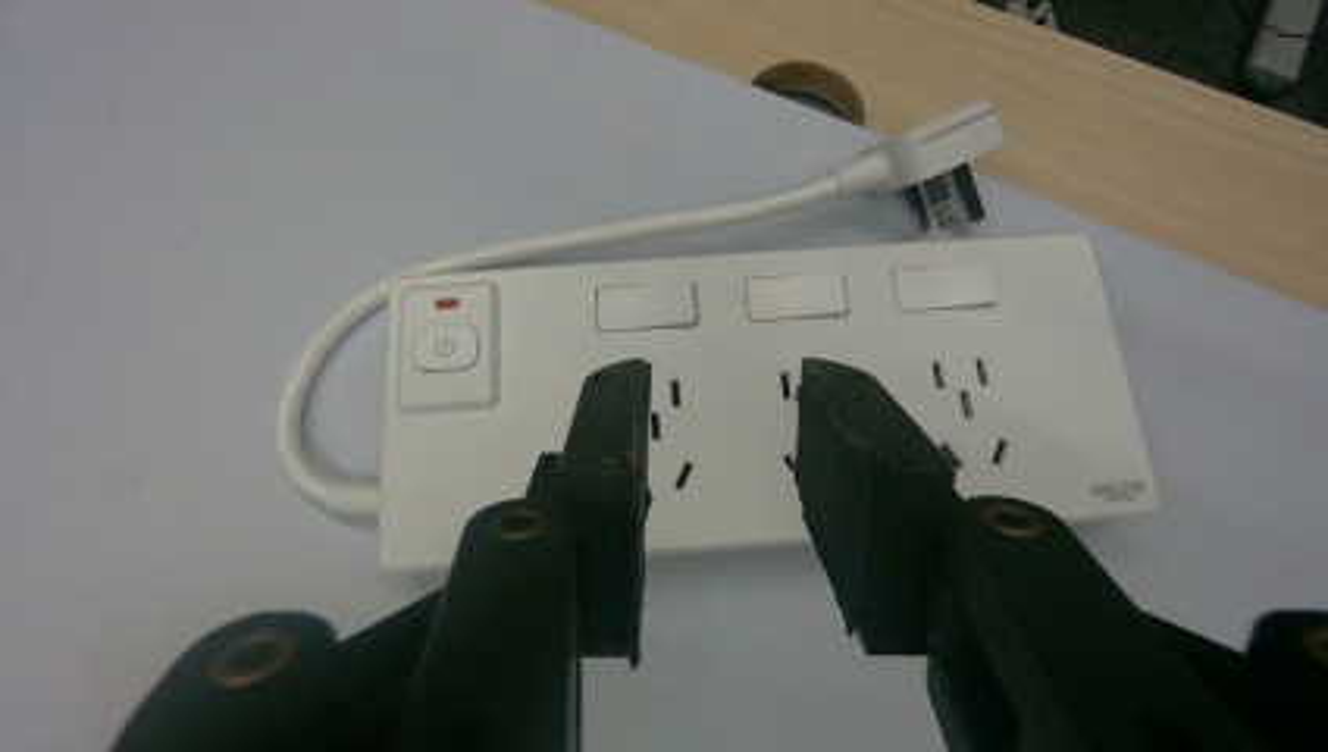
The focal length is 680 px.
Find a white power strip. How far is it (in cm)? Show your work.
Position in the image: (969, 321)
Opposite edges: (752, 256), (769, 544)
Size in pixels = sqrt((769 - 752)**2 + (544 - 256)**2) = 289 px
Physical size ~ 8.3 cm
Distance from the camera = focal length * physical size / size in pixels = 680 * 8.3 / 289 = 19.5 cm
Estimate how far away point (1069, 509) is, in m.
0.18
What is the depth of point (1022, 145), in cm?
27.1
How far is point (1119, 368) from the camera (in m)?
0.19
